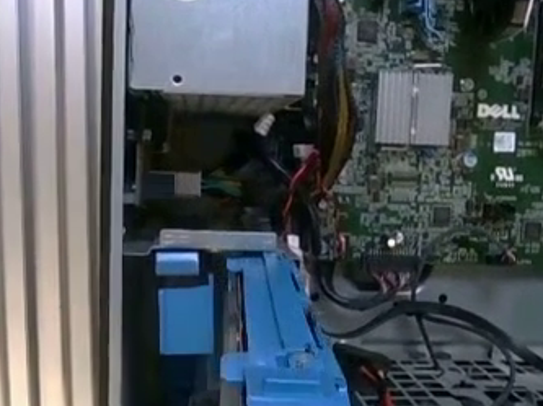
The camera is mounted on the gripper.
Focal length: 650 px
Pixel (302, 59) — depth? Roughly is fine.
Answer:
Approx. 235 millimetres.
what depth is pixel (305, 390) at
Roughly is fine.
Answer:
Approx. 118 millimetres.
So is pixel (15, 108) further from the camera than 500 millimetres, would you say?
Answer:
No.
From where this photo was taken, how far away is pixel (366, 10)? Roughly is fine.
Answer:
Approx. 382 millimetres.
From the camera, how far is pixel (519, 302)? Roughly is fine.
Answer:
Approx. 423 millimetres.
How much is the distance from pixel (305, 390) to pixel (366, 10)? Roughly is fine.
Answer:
Approx. 306 millimetres.
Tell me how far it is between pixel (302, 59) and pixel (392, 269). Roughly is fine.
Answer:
Approx. 194 millimetres.
